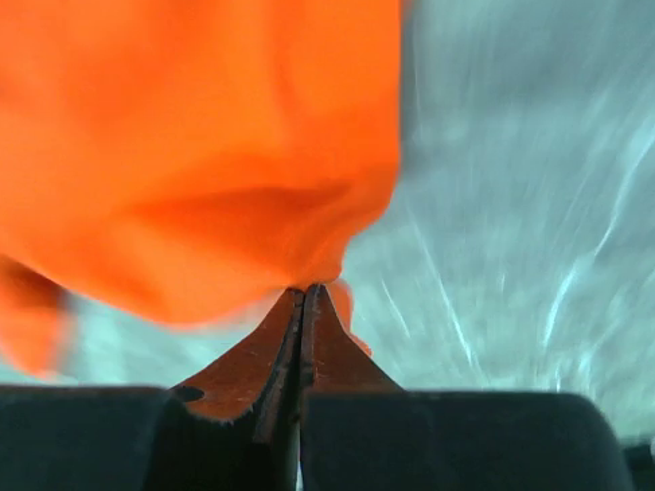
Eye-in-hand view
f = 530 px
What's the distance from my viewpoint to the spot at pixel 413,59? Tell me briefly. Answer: The camera is separated from the spot at pixel 413,59 by 6.9 inches.
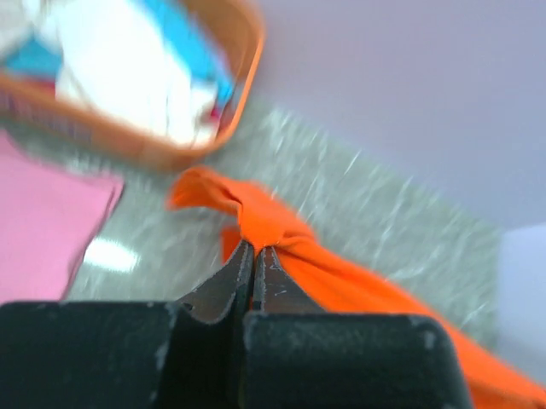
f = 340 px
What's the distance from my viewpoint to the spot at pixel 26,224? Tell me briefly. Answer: The camera is separated from the spot at pixel 26,224 by 17.3 inches.
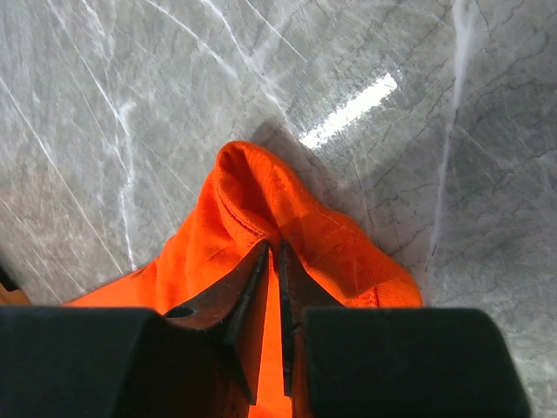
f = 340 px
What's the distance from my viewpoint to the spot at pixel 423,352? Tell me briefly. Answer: The camera is separated from the spot at pixel 423,352 by 1.2 inches.
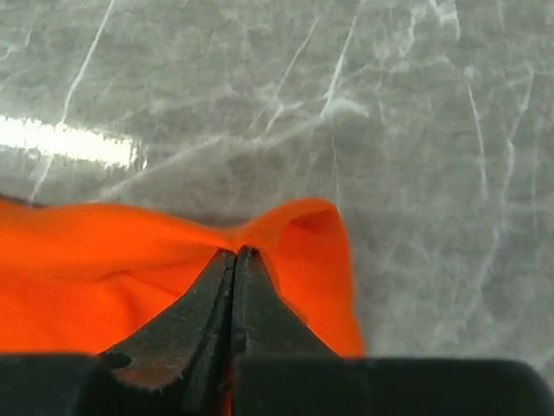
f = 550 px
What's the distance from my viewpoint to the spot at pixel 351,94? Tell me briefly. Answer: The camera is separated from the spot at pixel 351,94 by 10.8 inches.
